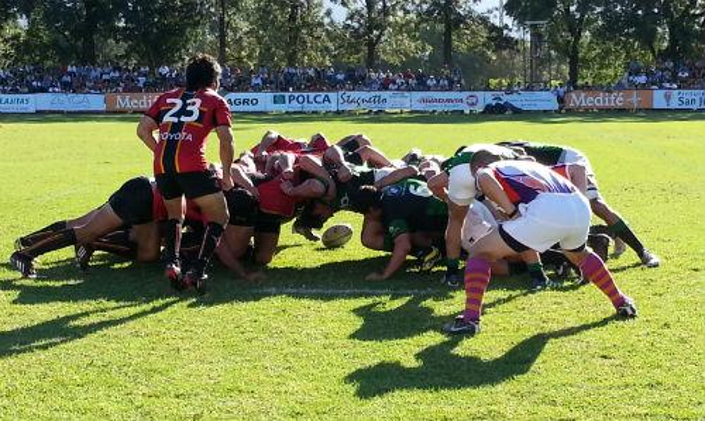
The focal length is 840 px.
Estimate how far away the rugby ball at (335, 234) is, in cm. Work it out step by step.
Endpoints: (321, 236), (352, 236)
True size ≈ 34.1 cm
Size in the image = 352 − 321 = 31 px
Depth = focal length × true size / size in the image = 840 × 34.1 / 31 = 924.0 cm
